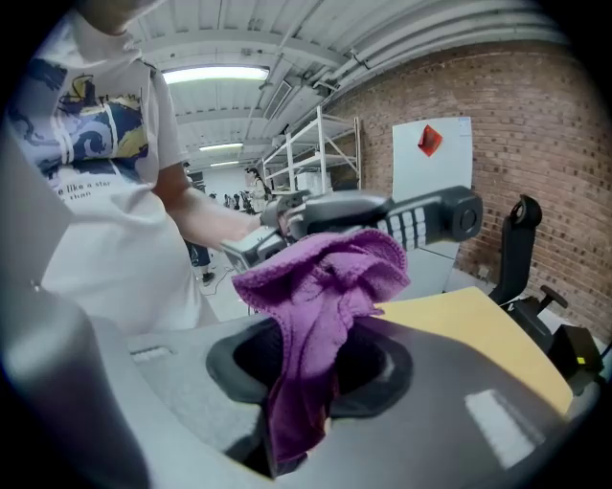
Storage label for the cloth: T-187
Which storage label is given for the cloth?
The storage label for the cloth is T-187.
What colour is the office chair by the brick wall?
The office chair is black.
Of the point at (218, 285) and the spot at (326, 287), is the latter farther from the camera?
No.
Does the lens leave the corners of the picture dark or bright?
The corners of the picture are dark.
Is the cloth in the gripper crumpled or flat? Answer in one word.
Crumpled
